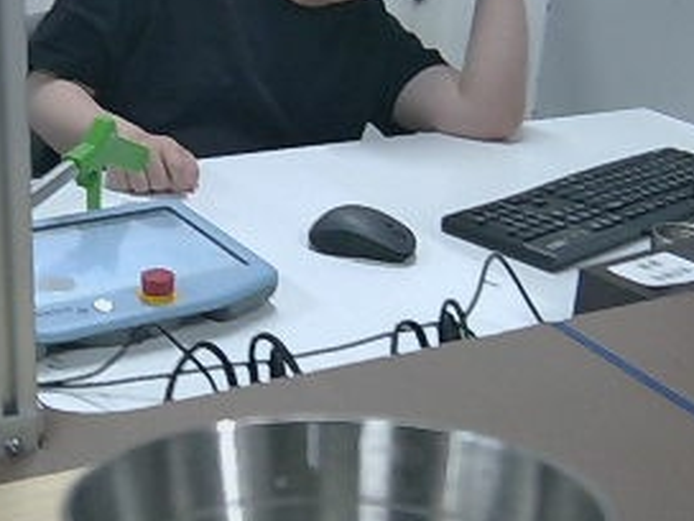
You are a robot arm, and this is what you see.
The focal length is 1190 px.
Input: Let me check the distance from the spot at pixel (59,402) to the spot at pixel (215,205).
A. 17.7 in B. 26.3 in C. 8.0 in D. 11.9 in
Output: A
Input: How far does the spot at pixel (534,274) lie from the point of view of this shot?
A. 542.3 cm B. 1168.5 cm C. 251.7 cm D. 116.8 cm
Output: D
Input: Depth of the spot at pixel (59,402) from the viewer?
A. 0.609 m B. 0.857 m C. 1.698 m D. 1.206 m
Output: B
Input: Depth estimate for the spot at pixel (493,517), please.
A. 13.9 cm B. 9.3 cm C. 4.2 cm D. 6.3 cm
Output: A
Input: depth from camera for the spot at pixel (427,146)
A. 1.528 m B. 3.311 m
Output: A
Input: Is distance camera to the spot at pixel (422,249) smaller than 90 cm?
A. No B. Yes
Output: A
